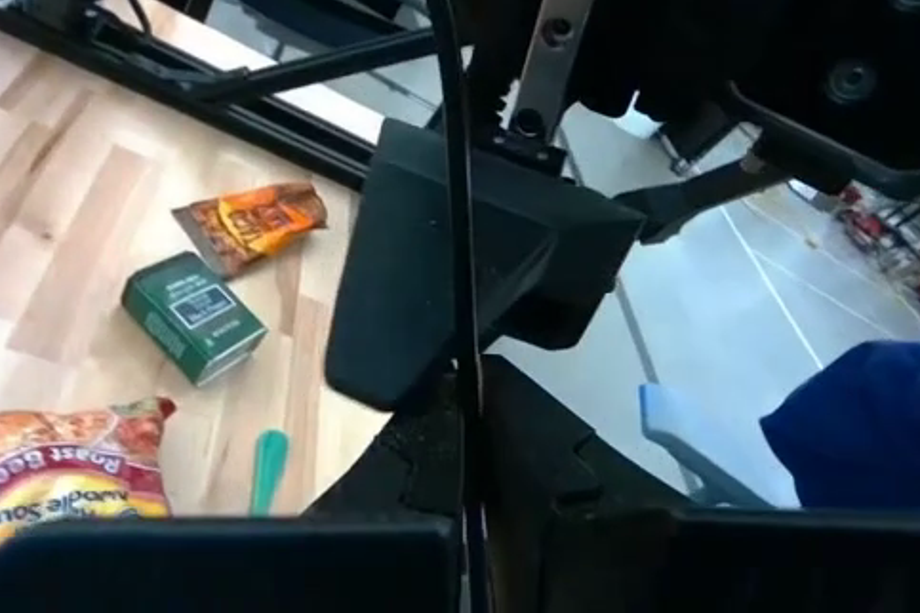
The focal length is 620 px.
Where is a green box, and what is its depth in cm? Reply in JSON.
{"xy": [178, 299], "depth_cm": 41.1}
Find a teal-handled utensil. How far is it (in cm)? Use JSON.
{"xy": [271, 442], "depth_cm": 41.2}
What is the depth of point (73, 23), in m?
0.545
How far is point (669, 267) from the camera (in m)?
3.123
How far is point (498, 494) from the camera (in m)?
0.078
